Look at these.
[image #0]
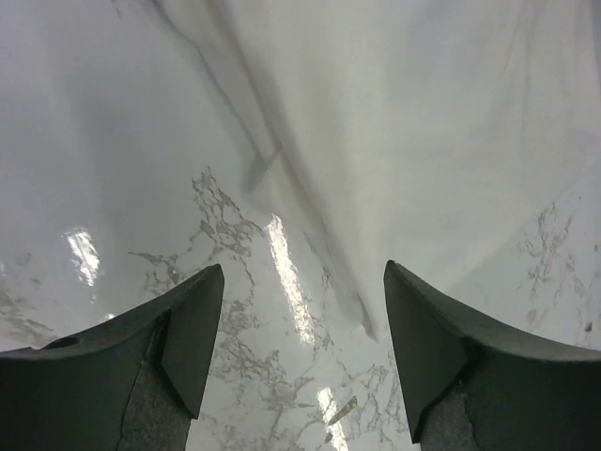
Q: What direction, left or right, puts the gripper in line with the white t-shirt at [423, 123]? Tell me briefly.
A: Right, that's it.
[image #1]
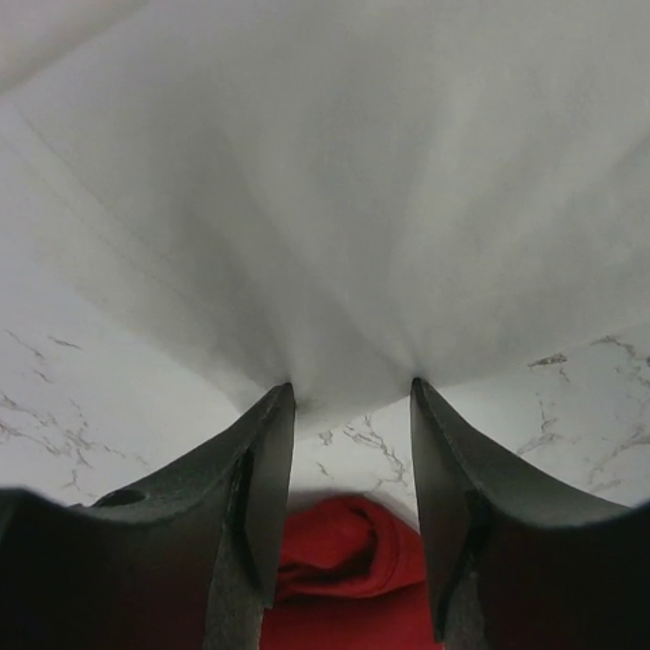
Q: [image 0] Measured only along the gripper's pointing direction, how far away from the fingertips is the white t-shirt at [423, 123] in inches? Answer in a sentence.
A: I'd say 4.8 inches.
